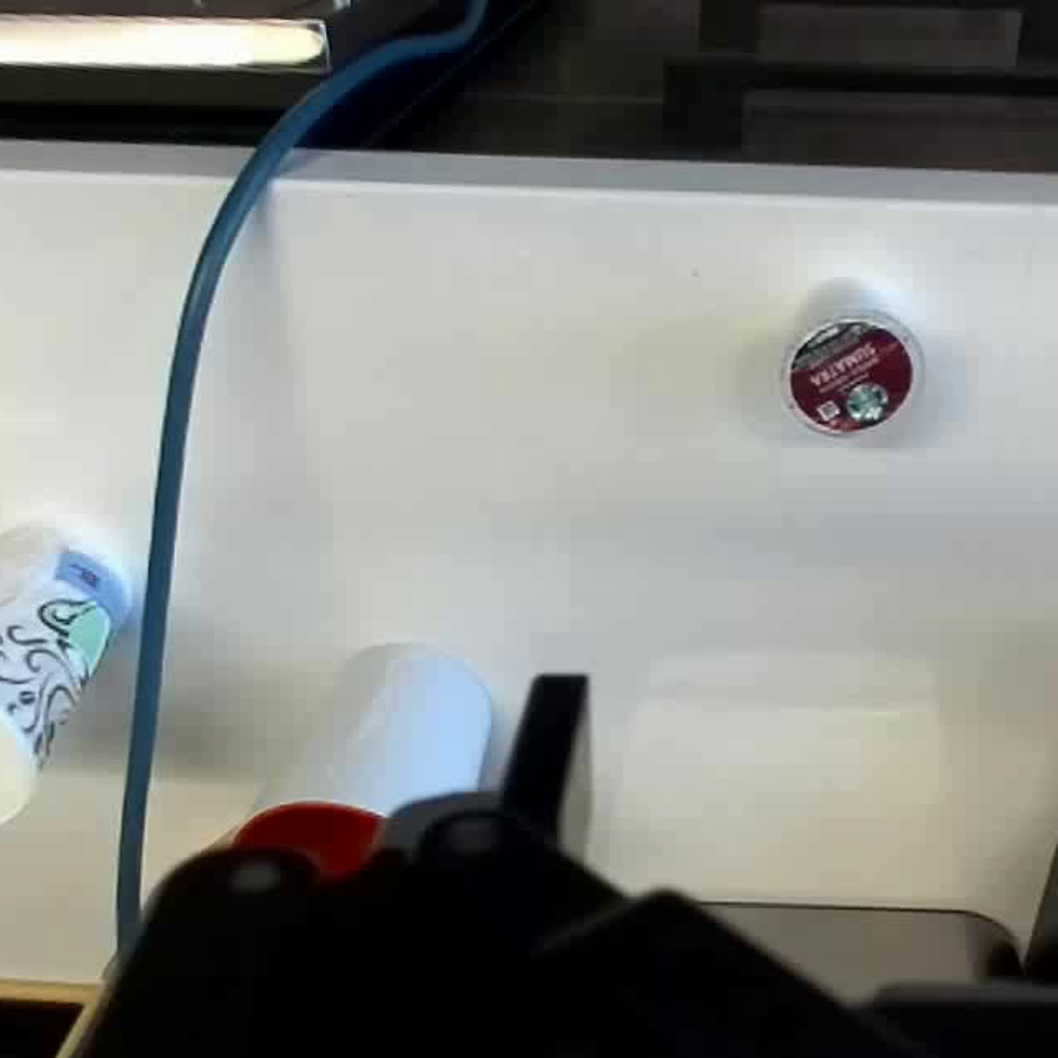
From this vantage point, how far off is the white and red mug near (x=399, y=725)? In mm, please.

Close to 506 mm.

